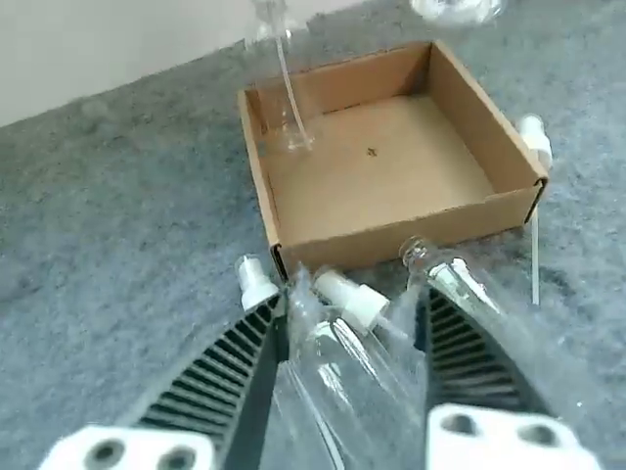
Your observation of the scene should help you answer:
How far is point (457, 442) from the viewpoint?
0.072 m

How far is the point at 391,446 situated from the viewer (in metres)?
0.205

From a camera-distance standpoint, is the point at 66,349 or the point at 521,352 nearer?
the point at 521,352

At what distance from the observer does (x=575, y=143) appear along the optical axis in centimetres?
30.0

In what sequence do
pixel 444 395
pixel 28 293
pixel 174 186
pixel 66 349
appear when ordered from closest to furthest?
pixel 444 395
pixel 66 349
pixel 28 293
pixel 174 186

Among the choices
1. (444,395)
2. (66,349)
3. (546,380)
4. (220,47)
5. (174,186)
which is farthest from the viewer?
(220,47)

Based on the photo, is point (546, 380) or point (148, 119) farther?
point (148, 119)

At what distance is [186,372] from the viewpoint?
97 mm

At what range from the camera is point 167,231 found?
0.301m

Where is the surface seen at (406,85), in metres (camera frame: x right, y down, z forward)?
(0.073, -0.116, 0.346)

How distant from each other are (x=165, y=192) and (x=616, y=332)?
290 mm

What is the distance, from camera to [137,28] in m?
0.394

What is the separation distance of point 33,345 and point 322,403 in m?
0.175

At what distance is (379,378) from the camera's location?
0.222 m

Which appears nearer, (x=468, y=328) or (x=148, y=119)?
(x=468, y=328)

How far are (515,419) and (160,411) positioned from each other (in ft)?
0.213

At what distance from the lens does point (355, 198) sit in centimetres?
29.5

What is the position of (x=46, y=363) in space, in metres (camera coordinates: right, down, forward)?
(-0.152, 0.074, 0.253)

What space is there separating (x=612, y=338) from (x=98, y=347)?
275 mm

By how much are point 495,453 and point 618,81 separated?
1.189 feet

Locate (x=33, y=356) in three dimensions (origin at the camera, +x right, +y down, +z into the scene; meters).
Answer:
(-0.162, 0.071, 0.257)

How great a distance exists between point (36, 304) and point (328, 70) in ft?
0.825

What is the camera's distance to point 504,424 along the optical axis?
0.248 ft
